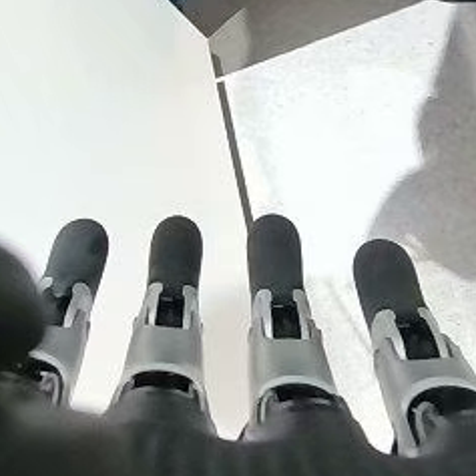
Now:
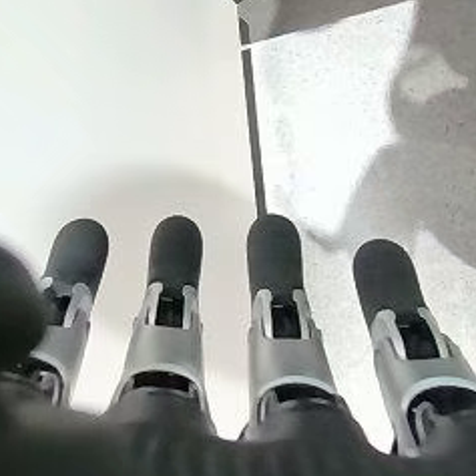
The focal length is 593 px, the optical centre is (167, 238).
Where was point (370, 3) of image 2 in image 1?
[336, 25]
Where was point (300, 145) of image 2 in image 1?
[283, 169]
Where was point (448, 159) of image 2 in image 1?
[432, 169]
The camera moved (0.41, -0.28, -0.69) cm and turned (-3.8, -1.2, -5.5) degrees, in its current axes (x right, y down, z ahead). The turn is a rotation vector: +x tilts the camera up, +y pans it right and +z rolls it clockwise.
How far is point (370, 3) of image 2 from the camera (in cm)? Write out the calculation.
Match in image 1: (336, 25)
Lens distortion: small
Corrected for the turn = (336, 25) rotated by (3.8, 1.2, 5.5) degrees = (376, -4)
Shift in y = -4 − 3 = -7 px, too small to triangulate
Estimated depth ≈ 55.6 cm
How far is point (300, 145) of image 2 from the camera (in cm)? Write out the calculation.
Match in image 1: (283, 169)
Lens distortion: small
Corrected for the turn = (283, 169) rotated by (3.8, 1.2, 5.5) degrees = (305, 141)
Shift in x = 305 − 300 = 5 px, too small to triangulate
Estimated depth ≈ 57.2 cm
